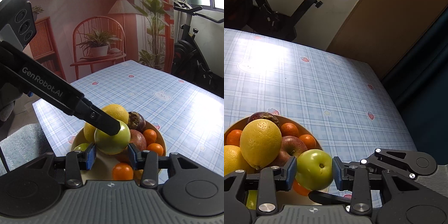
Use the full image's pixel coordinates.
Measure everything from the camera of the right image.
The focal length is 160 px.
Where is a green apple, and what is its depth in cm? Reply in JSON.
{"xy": [314, 169], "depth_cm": 14.2}
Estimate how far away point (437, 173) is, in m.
0.137
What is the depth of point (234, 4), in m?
0.827
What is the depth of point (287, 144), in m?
0.220
